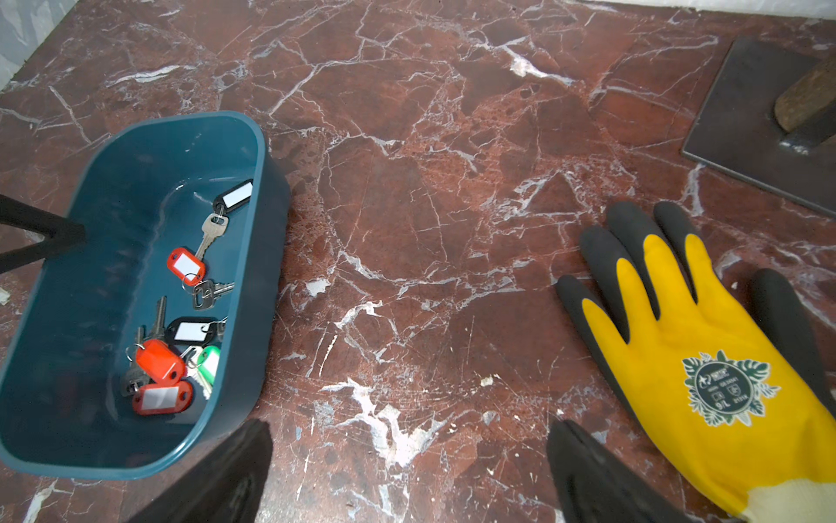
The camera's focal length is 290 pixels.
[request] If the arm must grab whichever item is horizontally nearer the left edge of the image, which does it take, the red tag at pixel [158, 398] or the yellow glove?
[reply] the red tag
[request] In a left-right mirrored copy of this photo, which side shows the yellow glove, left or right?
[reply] left
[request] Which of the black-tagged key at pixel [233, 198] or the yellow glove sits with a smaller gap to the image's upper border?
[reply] the black-tagged key
